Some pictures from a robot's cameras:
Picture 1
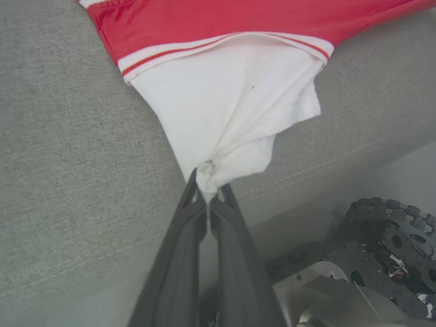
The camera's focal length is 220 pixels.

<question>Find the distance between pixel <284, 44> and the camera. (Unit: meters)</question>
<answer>approximately 0.176 m</answer>
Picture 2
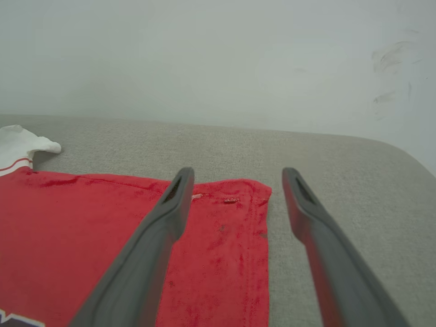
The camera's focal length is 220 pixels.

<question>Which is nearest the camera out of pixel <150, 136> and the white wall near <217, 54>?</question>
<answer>pixel <150, 136></answer>
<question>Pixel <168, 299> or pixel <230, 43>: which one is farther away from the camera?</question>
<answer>pixel <230, 43></answer>
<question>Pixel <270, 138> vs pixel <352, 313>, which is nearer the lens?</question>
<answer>pixel <352, 313></answer>
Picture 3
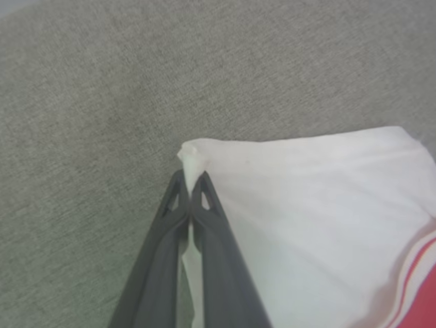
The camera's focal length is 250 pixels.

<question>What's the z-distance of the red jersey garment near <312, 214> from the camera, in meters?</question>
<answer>approximately 0.130 m</answer>
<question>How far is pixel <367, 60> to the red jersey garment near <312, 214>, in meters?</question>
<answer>approximately 0.094 m</answer>
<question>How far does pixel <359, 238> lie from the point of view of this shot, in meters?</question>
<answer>approximately 0.130 m</answer>
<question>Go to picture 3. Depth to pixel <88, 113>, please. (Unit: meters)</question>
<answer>approximately 0.122 m</answer>
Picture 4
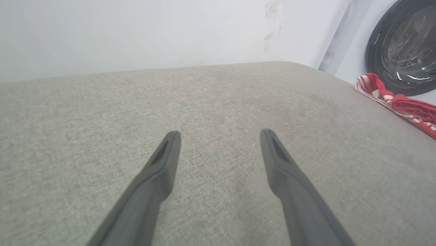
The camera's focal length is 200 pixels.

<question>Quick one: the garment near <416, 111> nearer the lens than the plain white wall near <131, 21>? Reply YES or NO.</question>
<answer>YES</answer>
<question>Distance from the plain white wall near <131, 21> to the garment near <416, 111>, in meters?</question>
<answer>approximately 0.562 m</answer>
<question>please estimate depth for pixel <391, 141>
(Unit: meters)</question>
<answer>approximately 0.244 m</answer>
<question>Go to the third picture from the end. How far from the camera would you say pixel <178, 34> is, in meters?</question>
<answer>approximately 0.482 m</answer>
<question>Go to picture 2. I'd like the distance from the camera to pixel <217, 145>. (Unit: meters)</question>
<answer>approximately 0.344 m</answer>
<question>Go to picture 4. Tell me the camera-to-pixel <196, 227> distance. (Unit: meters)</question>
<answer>approximately 0.114 m</answer>
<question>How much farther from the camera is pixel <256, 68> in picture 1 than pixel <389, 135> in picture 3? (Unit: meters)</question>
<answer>0.025 m</answer>
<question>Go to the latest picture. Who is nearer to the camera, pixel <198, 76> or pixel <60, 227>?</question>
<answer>pixel <60, 227></answer>
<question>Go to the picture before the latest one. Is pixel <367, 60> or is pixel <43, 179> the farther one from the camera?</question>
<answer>pixel <367, 60></answer>
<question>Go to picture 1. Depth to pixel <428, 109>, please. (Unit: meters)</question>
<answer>approximately 0.255 m</answer>
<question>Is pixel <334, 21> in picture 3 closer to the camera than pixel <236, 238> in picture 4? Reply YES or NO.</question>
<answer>NO</answer>
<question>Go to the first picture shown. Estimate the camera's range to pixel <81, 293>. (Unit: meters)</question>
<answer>approximately 0.163 m</answer>
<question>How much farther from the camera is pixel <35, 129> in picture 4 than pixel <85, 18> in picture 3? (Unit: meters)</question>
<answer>0.028 m</answer>
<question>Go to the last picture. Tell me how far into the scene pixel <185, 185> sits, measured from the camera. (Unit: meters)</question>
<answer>approximately 0.136 m</answer>
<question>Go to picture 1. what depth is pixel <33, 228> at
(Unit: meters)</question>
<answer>approximately 0.145 m</answer>
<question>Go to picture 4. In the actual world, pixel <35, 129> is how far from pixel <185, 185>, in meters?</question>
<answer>approximately 0.126 m</answer>
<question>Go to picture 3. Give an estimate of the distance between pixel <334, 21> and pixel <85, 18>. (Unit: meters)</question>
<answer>approximately 0.142 m</answer>
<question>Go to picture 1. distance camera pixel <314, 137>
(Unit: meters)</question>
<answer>approximately 0.211 m</answer>
